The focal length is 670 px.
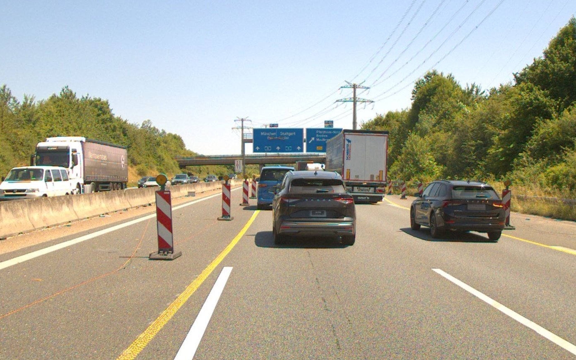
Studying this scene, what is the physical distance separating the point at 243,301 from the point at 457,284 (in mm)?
3360

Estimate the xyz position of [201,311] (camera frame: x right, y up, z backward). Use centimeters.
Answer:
(-97, -141, -763)

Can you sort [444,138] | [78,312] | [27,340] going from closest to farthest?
[27,340] → [78,312] → [444,138]

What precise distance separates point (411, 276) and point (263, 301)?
10.3 ft

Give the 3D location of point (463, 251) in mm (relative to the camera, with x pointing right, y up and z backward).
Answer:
(3702, -1442, -14077)

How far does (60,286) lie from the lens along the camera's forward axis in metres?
9.35

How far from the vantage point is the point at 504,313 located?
24.9 ft

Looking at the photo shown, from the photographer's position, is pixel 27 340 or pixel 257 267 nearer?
pixel 27 340

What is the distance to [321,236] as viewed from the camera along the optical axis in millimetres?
14184

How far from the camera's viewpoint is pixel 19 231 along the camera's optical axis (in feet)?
54.7

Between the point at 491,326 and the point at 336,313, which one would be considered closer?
the point at 491,326

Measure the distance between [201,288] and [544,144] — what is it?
35.8 metres

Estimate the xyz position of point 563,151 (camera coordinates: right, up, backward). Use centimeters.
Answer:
(1600, 157, -3851)

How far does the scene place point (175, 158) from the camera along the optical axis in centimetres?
1257

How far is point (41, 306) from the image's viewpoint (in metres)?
7.96

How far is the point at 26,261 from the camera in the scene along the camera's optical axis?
11.7 m

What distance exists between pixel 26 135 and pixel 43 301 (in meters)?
75.3

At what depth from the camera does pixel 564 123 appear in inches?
1558

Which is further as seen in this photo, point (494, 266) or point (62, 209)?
point (62, 209)

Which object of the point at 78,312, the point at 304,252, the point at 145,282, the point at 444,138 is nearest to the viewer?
the point at 78,312

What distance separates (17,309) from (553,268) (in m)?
8.66

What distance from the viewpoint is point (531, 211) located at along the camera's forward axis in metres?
30.9

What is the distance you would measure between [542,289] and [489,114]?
4899cm
